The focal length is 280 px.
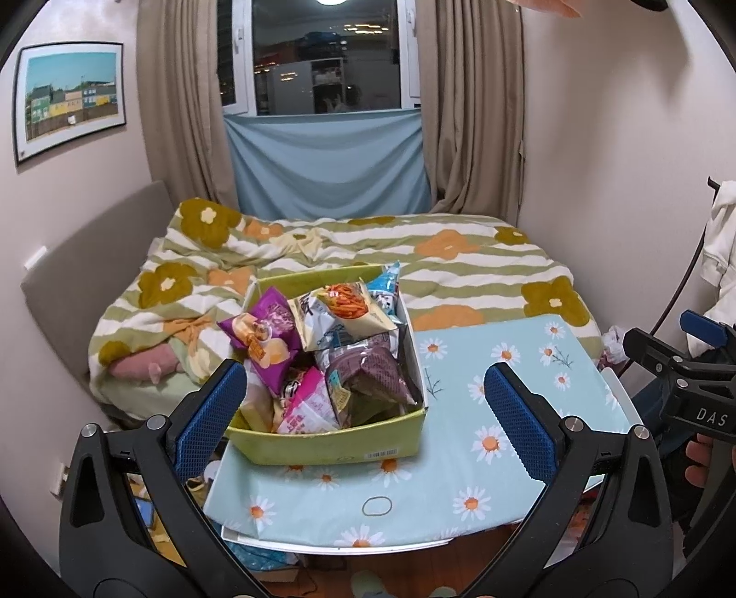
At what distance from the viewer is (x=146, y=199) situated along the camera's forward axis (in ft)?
3.67

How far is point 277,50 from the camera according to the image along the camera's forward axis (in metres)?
1.14

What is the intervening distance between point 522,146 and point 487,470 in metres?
1.64

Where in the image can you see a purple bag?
(264, 338)

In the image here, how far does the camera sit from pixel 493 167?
1.40 meters

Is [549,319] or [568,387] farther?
[549,319]

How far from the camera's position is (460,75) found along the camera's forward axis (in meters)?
1.07

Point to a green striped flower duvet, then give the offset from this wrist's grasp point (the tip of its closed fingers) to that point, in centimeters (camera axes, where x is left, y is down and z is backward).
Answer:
[414, 258], offset (-19.9, -15.5, -105.2)

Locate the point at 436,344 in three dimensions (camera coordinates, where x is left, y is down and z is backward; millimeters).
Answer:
(-136, 114, -540)

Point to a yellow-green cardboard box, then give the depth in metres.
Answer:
[331,449], 0.310 metres

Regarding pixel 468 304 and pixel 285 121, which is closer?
pixel 468 304

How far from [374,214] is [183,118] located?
126.6cm

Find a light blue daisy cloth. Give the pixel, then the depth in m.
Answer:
[497, 456], 0.331 m

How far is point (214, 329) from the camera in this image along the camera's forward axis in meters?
0.79

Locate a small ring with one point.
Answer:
[376,506]

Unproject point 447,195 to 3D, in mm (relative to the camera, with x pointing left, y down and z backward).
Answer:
(-451, -514, -1494)

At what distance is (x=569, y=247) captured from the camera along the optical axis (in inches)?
43.79

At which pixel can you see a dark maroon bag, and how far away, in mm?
[368, 373], 306 mm

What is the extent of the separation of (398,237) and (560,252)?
0.84 m

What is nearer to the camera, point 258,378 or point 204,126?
point 258,378

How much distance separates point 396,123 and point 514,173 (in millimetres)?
737

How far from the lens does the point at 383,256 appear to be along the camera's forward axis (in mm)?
1213

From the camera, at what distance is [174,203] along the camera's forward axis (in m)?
1.33
